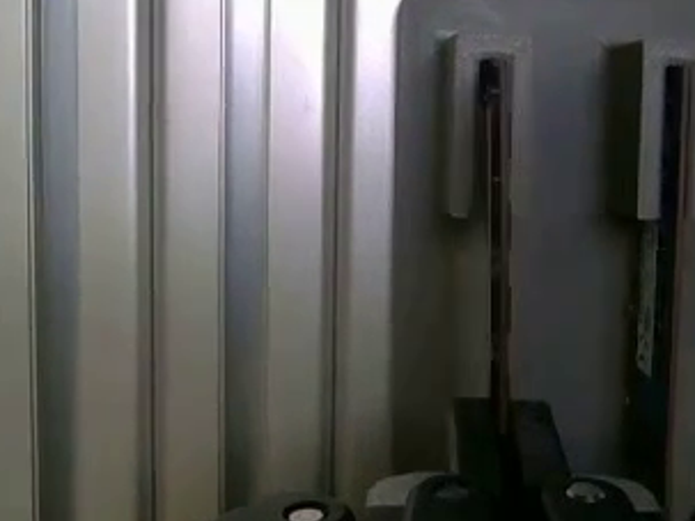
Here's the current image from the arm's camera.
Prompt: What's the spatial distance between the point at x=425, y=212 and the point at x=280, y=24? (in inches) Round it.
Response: 2 inches

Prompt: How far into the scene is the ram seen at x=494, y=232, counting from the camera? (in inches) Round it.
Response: 7 inches

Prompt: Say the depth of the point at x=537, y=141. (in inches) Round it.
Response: 7 inches

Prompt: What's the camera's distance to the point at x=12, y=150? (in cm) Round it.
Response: 19 centimetres

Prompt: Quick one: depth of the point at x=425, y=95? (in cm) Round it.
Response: 18 centimetres

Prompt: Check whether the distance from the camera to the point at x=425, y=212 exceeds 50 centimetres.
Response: Nope

